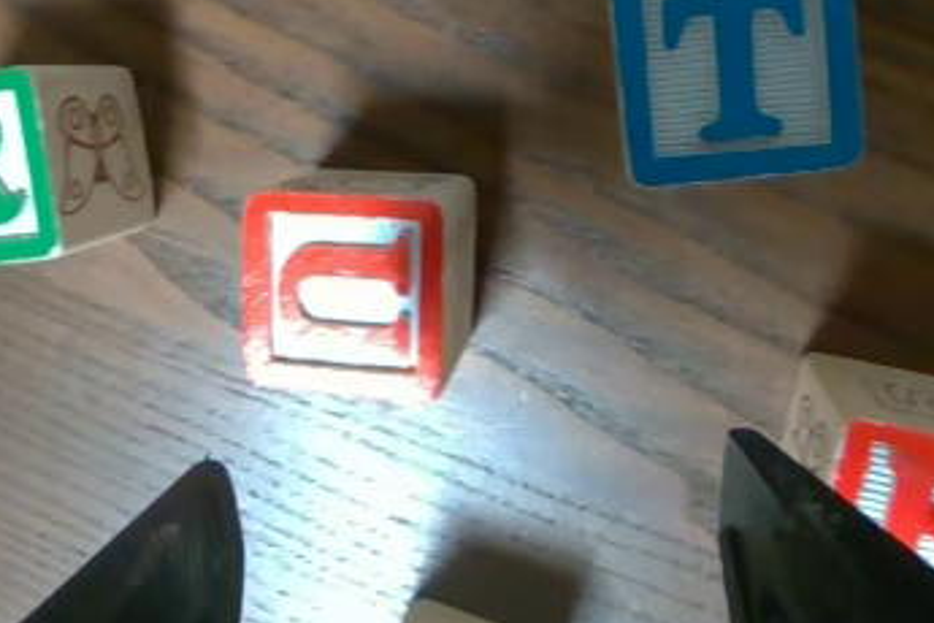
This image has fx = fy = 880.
**For the quickest grab of the green-edged cube at pixel [14, 163], should the gripper parked at the right or left edge of the picture be used?**
left

**Is nudging the green-edged cube at pixel [14, 163] to the left in the camera frame the way to close the gap between it and the gripper?**
no

